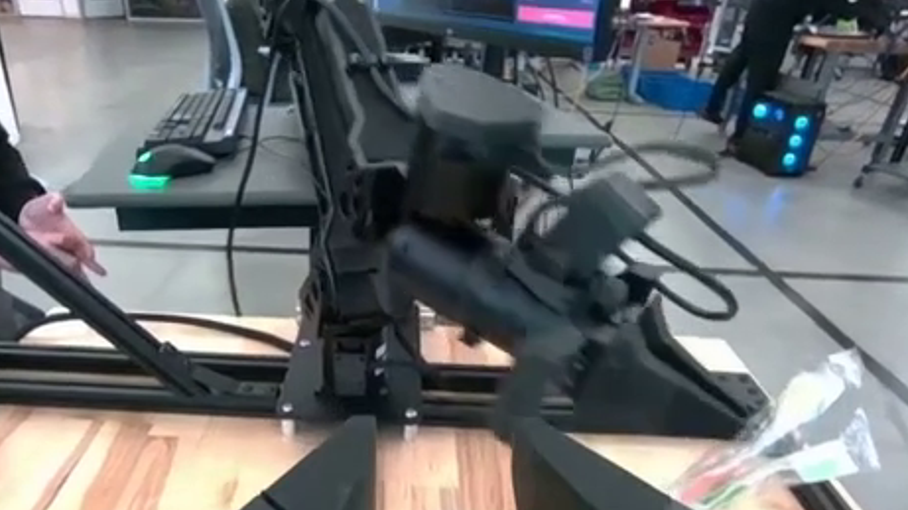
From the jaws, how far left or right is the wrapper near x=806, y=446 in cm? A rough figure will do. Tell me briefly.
Something like 20 cm to the right.

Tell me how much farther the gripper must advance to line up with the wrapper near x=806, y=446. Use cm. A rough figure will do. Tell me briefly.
19 cm along the approach axis.

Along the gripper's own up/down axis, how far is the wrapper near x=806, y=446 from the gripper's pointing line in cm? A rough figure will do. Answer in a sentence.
You need 11 cm down.

